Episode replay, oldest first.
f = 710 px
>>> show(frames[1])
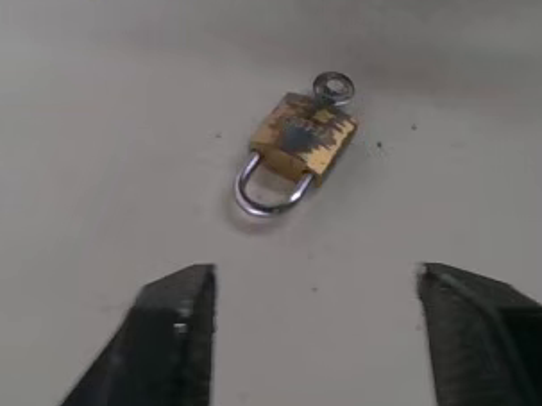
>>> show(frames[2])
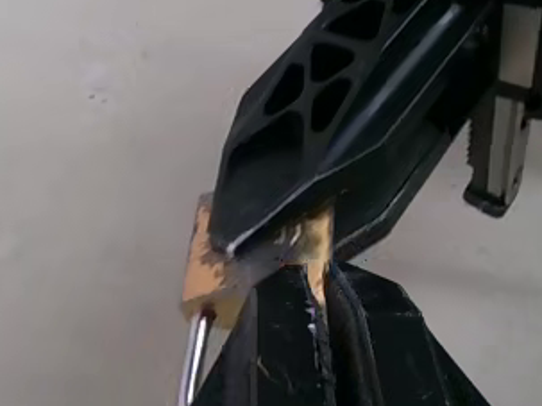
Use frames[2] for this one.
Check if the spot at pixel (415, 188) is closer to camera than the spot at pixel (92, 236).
yes
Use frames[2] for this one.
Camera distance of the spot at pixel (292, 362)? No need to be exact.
7 cm
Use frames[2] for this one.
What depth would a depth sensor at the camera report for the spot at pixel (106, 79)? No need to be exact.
27 cm
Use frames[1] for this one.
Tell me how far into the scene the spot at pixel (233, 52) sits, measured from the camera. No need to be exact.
22 cm
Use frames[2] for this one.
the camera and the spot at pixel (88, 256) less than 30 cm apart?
yes
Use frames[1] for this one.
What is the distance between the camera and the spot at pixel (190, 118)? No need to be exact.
21 cm
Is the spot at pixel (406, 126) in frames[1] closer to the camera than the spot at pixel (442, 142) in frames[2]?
no
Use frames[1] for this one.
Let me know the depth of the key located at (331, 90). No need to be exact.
21 cm
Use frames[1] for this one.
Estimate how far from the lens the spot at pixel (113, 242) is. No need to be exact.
18 cm
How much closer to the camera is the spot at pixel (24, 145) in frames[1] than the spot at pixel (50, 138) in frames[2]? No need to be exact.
4 cm
